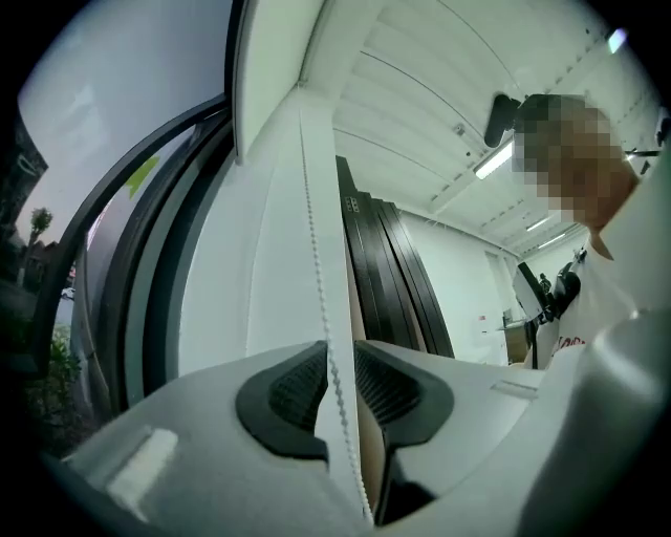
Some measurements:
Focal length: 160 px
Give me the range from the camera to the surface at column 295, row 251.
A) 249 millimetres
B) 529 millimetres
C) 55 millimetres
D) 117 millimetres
A

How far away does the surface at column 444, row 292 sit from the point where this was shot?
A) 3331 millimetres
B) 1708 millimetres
B

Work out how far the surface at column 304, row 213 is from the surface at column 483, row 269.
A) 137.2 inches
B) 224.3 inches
A

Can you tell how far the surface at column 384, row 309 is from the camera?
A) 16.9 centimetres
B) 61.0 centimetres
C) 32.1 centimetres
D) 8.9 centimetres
C

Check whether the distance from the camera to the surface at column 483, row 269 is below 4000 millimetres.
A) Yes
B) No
A

